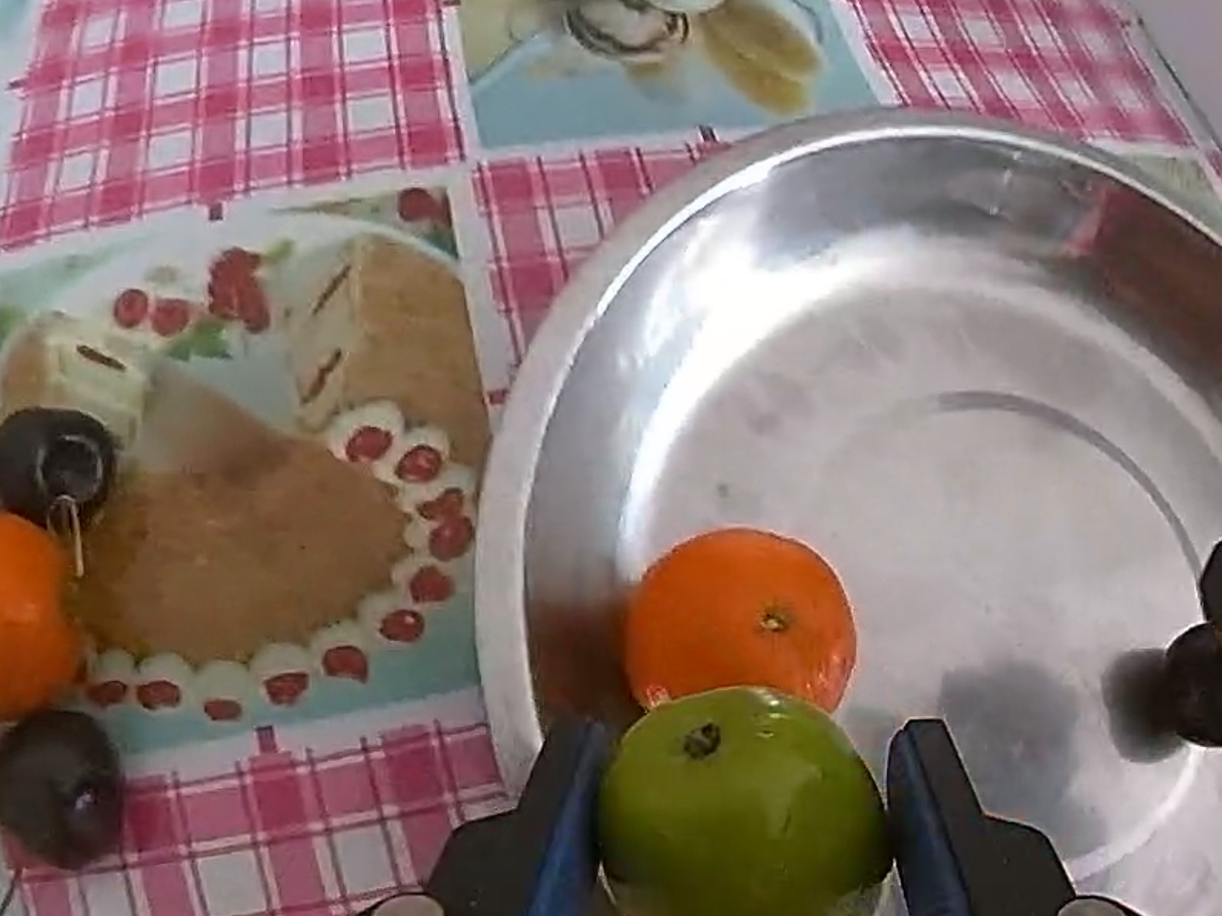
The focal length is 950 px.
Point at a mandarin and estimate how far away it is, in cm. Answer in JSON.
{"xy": [738, 618], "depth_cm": 15.3}
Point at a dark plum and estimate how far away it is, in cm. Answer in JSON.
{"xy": [1215, 695], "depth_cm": 18.7}
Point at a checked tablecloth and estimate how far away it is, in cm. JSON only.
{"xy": [231, 57], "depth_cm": 20.6}
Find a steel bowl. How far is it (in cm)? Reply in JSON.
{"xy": [1030, 272], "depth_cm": 23.5}
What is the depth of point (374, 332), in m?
0.190
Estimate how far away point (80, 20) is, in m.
0.198
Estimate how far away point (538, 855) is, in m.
0.086
